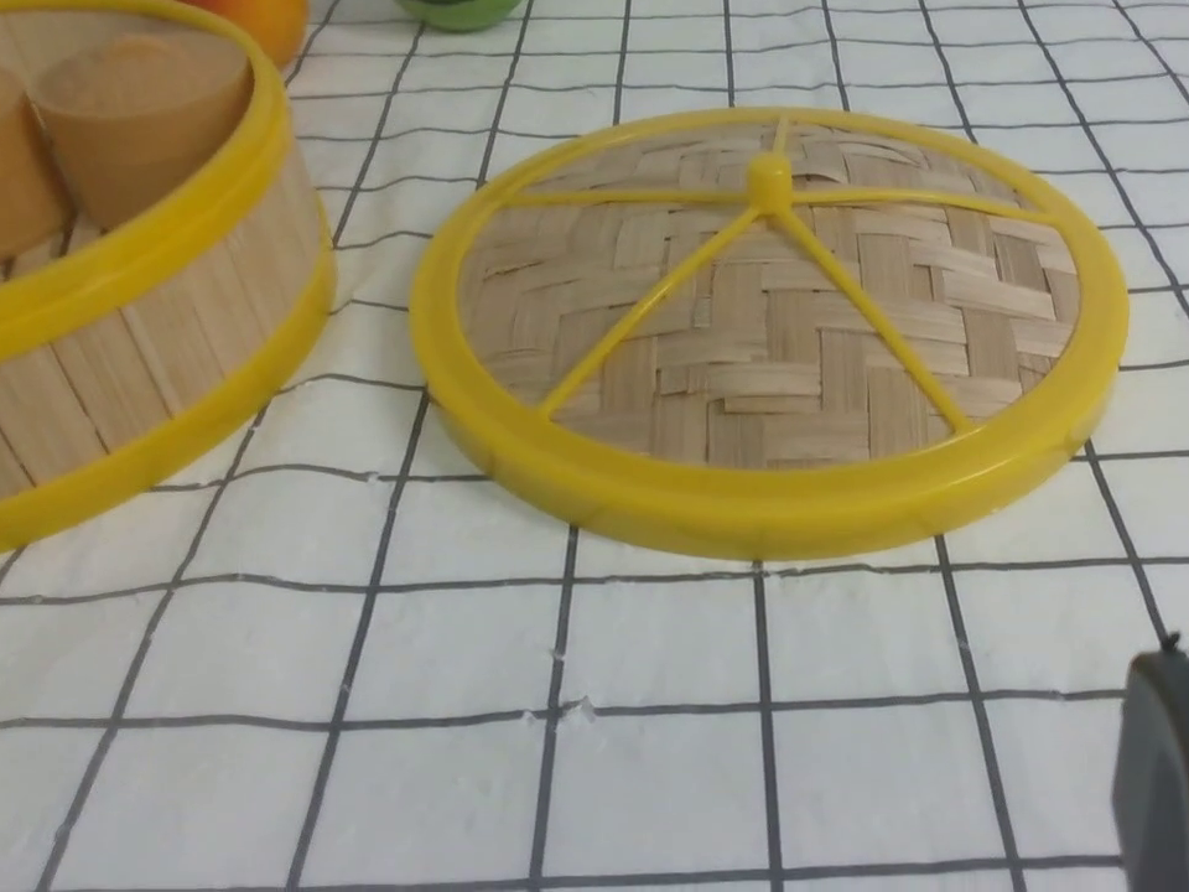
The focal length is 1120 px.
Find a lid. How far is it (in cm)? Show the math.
Location: (769, 321)
Edges: (411, 333), (1126, 333)
Apparent size = 1126 - 411 = 715 px
True size ≈ 21.3 cm
Depth = focal length × true size / apparent size = 1120 × 21.3 / 715 = 33.4 cm
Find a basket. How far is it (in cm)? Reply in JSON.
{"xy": [102, 358], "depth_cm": 29.3}
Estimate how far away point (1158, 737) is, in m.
0.099
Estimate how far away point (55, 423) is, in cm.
29.3
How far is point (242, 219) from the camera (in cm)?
32.0
